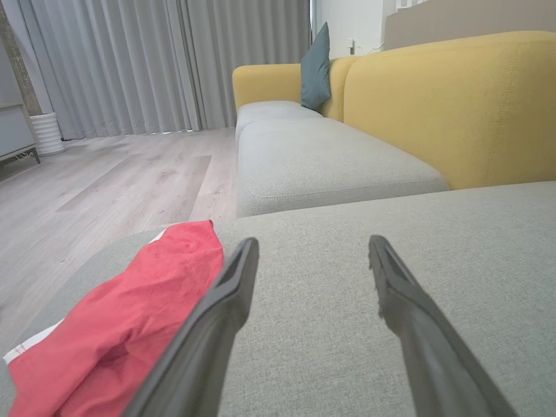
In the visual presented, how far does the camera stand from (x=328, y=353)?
9.14 inches

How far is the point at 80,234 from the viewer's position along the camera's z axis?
4.371ft

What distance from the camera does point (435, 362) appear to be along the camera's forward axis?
5.5 cm

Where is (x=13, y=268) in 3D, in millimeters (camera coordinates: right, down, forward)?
(-993, 226, 1128)

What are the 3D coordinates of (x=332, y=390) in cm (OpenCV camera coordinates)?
(4.2, 14.0, 20.6)

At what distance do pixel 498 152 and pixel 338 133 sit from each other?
60.7 centimetres

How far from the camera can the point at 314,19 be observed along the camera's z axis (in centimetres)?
331.1

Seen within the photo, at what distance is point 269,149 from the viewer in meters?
0.968

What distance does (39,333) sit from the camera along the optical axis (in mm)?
304

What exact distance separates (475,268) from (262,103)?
249.2 centimetres

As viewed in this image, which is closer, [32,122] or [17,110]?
[17,110]

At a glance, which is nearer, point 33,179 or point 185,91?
point 33,179

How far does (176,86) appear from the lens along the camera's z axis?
3492 millimetres

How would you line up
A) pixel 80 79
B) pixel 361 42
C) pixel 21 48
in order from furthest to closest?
pixel 80 79 > pixel 21 48 > pixel 361 42

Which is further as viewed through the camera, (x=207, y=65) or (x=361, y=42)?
(x=207, y=65)

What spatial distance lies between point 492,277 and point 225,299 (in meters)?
0.325

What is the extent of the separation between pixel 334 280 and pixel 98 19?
4.048 m

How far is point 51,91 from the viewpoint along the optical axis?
340.3cm

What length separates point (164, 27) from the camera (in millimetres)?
3262

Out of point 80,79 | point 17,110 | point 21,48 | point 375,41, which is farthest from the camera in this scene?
point 80,79

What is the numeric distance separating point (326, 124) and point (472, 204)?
3.380 feet

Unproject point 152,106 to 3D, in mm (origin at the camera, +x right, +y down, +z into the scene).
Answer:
(-1468, -1207, 3563)

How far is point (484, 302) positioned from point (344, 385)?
16.6cm
